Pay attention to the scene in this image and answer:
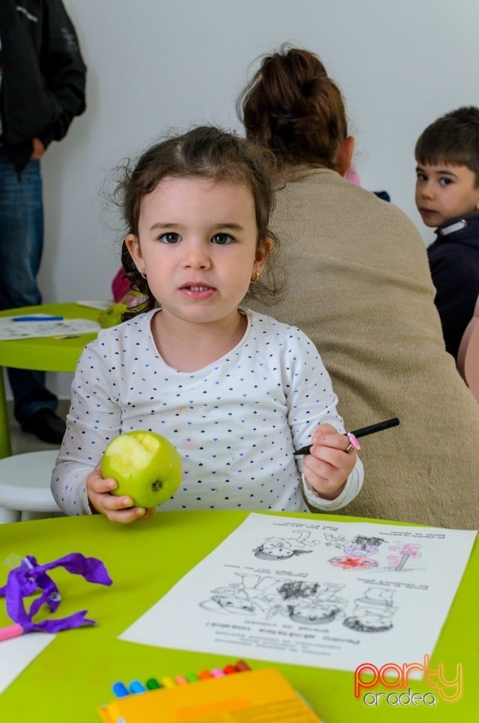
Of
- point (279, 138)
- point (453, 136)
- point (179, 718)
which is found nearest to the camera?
point (179, 718)

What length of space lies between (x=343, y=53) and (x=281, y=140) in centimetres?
272

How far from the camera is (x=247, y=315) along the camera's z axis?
1.43m

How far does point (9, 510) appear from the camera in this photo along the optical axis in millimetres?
1884

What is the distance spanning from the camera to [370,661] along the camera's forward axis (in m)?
0.68

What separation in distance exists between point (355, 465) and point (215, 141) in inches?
20.9

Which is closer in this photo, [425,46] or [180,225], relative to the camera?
[180,225]

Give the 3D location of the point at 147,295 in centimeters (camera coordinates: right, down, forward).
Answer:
(-17, -12, 163)

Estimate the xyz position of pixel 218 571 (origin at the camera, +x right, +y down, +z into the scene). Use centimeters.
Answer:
(-2, 20, 86)

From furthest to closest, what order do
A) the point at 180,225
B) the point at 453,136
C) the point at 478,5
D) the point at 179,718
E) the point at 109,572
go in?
the point at 478,5
the point at 453,136
the point at 180,225
the point at 109,572
the point at 179,718

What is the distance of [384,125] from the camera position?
14.7 feet

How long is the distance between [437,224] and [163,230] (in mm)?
2069

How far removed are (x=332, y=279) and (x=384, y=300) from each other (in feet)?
0.38

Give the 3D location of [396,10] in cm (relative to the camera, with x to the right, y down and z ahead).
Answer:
(77, -172, 436)

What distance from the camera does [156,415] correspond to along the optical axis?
1.33 meters

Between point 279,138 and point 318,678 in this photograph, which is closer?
point 318,678

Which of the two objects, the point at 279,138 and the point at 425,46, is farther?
the point at 425,46

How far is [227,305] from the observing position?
1289mm

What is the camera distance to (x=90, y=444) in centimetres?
131

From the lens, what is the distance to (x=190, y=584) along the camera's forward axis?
0.83m

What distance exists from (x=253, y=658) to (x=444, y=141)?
2685mm

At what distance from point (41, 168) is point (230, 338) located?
340 centimetres

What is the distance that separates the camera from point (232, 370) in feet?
4.41
